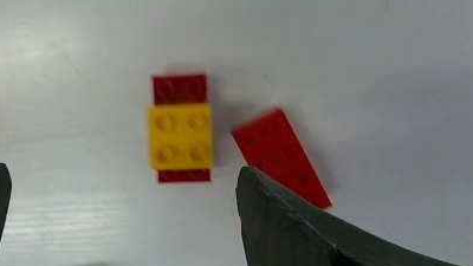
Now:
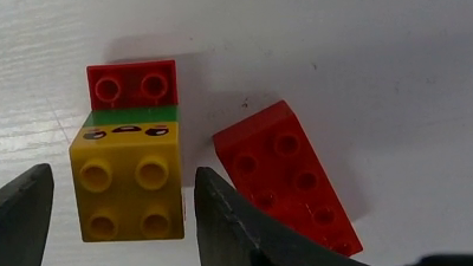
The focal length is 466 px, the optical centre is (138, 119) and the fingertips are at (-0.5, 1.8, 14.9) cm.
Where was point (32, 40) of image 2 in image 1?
[116, 61]
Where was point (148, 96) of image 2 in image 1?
[190, 95]
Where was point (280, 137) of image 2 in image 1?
[275, 129]
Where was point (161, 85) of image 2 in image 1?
[198, 89]
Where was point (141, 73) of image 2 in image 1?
[185, 81]
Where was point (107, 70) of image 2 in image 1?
[164, 78]
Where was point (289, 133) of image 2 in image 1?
[281, 127]
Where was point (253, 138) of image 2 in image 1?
[257, 128]
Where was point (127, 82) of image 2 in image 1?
[177, 86]
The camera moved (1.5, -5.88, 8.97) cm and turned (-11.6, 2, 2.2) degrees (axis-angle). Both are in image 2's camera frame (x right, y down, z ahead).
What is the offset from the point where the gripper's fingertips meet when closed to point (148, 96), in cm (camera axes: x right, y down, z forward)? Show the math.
In image 1: (190, 95)
Lens distortion: small
With the camera's turn undone = (190, 95) rotated by (11.6, -2, -2.2) degrees = (172, -3)
Shift in y = -3 - 96 = -99 px
Pixels from centre = -3 - 119 = -122 px
Depth = (focal length · move down - pixels from centre · move ahead) / shift = (466 · (-5.88) - (-122) · 8.97) / (-99) = (-2740.08 - (-1094.34)) / (-99) = -1645.74 / (-99) = 16.6 cm
Right of the camera = (x - centre x) · depth / focal length = (148 - 138) · 16.6 / 466 = 0.4 cm
Down from the camera = (y - centre y) · depth / focal length = (96 - 119) · 16.6 / 466 = -0.8 cm
From the fingertips = (right, down, depth) - fingertips = (0.4, -0.8, 16.6) - (-0.5, 1.8, 14.9) = (0.9, -2.6, 1.7) cm
If I closed now, would that point be between the fingertips? no
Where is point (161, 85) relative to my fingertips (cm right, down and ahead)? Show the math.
In image 1: (198, 89)
Lens distortion: small
With the camera's turn undone = (198, 89) rotated by (11.6, -2, -2.2) degrees = (180, -10)
Shift in y = -10 - 85 = -95 px
Pixels from centre = -10 - 119 = -129 px
Depth = (focal length · move down - pixels from centre · move ahead) / shift = (466 · (-5.88) - (-129) · 8.97) / (-95) = (-2740.08 - (-1157.13)) / (-95) = -1582.95 / (-95) = 16.7 cm
Right of the camera = (x - centre x) · depth / focal length = (161 - 138) · 16.7 / 466 = 0.8 cm
Down from the camera = (y - centre y) · depth / focal length = (85 - 119) · 16.7 / 466 = -1.2 cm
From the fingertips = (right, down, depth) - fingertips = (0.8, -1.2, 16.7) - (-0.5, 1.8, 14.9) = (1.3, -3.0, 1.8) cm
If I closed now, would that point be between the fingertips? no
